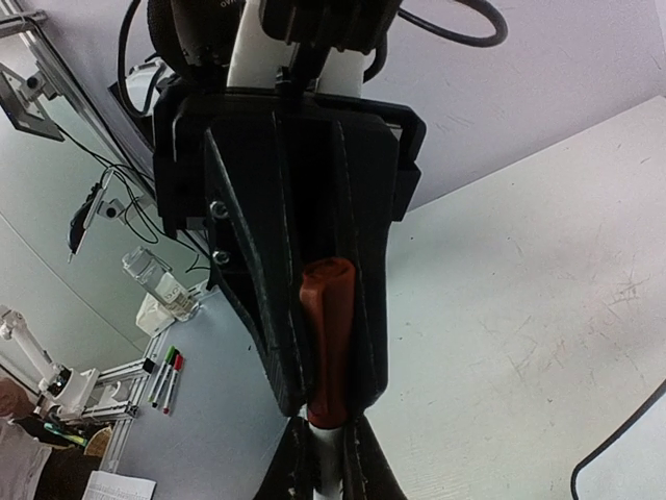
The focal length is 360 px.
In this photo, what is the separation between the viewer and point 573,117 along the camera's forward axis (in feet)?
1.748

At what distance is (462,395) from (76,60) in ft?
2.675

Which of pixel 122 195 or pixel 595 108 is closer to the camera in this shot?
pixel 595 108

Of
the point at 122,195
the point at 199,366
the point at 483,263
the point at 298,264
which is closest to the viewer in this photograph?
the point at 298,264

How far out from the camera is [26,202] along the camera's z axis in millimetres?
1057

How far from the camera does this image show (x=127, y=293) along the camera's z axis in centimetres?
133.3

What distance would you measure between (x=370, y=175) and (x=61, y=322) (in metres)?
1.966

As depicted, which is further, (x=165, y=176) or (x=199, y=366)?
(x=199, y=366)

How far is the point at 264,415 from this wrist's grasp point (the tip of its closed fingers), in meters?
0.433

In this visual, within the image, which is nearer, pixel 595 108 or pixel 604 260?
pixel 604 260

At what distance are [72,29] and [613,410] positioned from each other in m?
0.946

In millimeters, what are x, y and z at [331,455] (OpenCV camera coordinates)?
(2, 52, 82)

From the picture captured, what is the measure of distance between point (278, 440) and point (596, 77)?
0.813m

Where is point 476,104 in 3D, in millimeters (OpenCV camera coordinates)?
(260, -255, 548)

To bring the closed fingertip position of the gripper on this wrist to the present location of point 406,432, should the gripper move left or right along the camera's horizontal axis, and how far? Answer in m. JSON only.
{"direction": "right", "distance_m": 0.085}

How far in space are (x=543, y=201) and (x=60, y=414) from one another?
4.133 ft

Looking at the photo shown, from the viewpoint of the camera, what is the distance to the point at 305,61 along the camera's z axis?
0.335ft

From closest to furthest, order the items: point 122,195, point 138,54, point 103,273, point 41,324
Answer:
point 138,54, point 122,195, point 103,273, point 41,324

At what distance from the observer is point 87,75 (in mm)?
515

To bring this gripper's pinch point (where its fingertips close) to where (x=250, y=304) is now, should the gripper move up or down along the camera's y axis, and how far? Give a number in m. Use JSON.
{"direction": "up", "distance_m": 0.035}

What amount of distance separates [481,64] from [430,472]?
59.2cm

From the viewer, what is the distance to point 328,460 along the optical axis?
8.2cm

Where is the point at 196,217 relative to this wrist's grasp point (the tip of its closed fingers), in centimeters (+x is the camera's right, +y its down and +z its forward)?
(-5.4, -6.5, 4.2)

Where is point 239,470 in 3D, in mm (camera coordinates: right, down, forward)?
(-117, 297, 419)

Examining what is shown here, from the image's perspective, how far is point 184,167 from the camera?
11.3 cm

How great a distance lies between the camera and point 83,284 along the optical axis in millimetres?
1312

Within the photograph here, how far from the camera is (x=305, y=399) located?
7.7 cm
